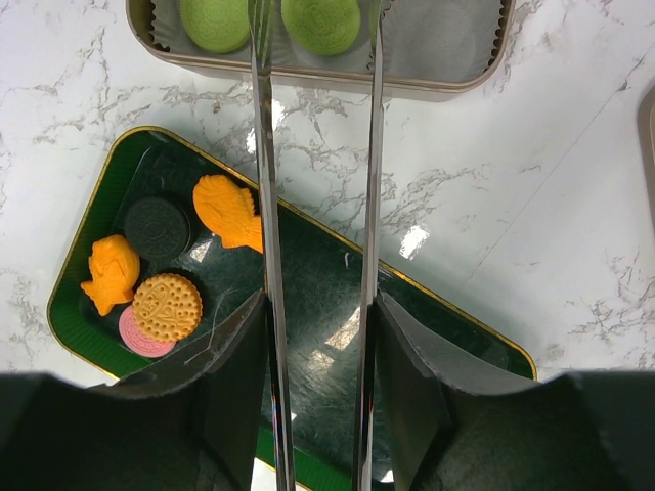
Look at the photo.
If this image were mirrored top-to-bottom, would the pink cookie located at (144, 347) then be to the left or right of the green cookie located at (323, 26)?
left
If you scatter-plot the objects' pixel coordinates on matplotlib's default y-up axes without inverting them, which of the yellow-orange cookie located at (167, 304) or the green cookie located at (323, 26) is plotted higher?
the yellow-orange cookie
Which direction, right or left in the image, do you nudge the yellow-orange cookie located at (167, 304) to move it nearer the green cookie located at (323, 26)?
right
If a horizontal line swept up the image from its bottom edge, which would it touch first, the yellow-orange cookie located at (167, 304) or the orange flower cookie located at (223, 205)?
the yellow-orange cookie
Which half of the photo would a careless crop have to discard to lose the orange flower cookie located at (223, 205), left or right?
left
